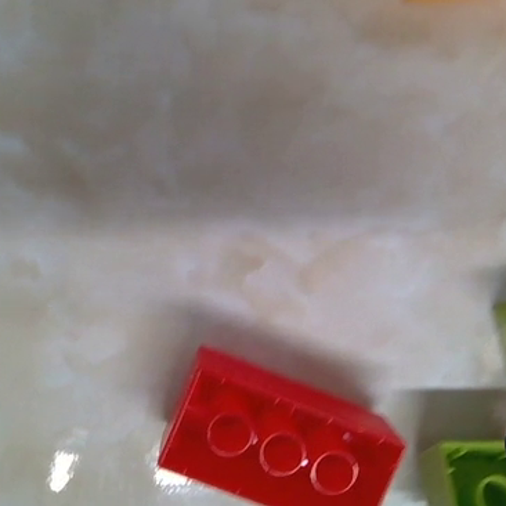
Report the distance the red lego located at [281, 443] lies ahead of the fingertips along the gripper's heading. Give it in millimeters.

40 millimeters

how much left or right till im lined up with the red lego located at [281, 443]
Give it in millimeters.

12 millimeters to the right

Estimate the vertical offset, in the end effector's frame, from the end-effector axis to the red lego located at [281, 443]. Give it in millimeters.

55 millimeters down

